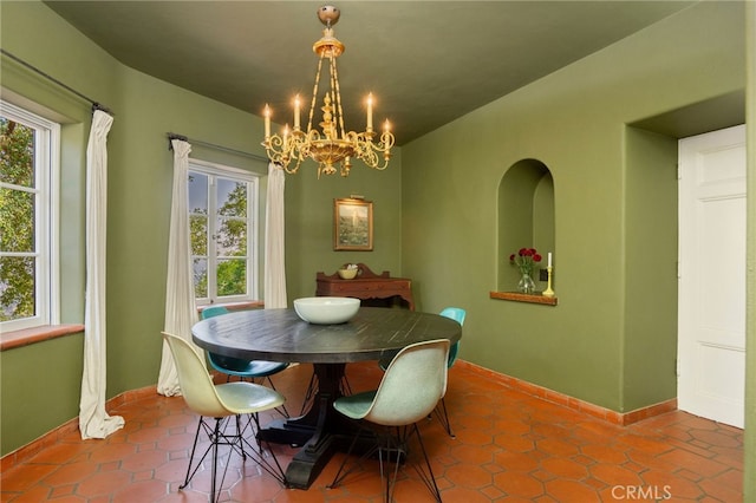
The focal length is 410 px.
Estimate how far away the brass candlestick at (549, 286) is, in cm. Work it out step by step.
Edges: (548, 266), (548, 297)
True span ≈ 25.9 cm
Span in pixels = 297 - 266 = 31 px
Distance from the camera = focal length * true span / span in pixels = 410 * 25.9 / 31 = 342.5 cm
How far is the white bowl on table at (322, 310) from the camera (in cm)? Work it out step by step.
Edges: (293, 307), (360, 307)
True span ≈ 38.5 cm
Span in pixels = 360 - 293 = 67 px
Distance from the camera = focal length * true span / span in pixels = 410 * 38.5 / 67 = 235.6 cm
